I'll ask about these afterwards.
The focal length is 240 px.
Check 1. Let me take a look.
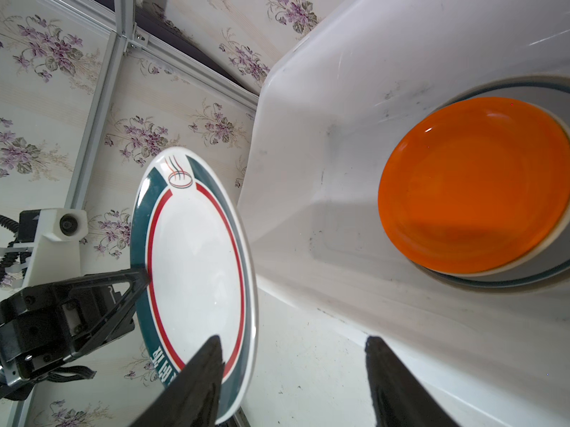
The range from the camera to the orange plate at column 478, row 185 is 20.9 centimetres.
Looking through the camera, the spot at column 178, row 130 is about 67.2 centimetres away.
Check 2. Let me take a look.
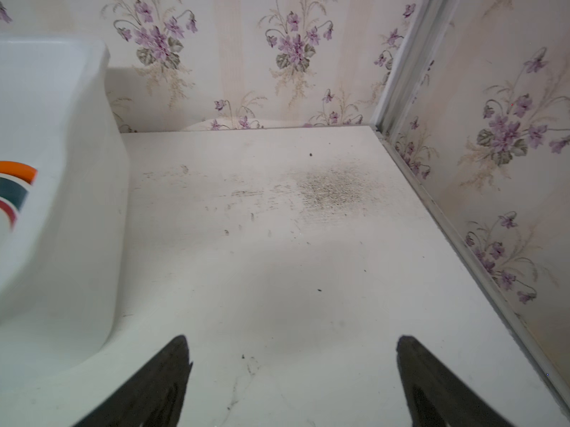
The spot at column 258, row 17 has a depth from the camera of 38.3 centimetres.
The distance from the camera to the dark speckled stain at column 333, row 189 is 37.1 centimetres.
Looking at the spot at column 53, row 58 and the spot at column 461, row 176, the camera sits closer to the spot at column 53, row 58.
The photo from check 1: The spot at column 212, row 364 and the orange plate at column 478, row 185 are 24.3 centimetres apart.
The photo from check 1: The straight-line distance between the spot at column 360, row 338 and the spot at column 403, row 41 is 30.5 centimetres.
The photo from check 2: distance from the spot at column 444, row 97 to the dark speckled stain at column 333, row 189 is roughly 23.8 centimetres
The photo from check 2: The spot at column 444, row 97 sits 39.1 centimetres from the camera.
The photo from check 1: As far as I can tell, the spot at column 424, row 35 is 26.4 centimetres from the camera.
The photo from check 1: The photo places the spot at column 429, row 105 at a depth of 31.3 centimetres.
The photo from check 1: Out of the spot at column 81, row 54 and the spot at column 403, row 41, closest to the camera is the spot at column 403, row 41.
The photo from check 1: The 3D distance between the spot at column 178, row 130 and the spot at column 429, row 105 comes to 61.2 centimetres.
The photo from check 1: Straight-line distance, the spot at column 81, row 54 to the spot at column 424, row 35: 68.7 centimetres.
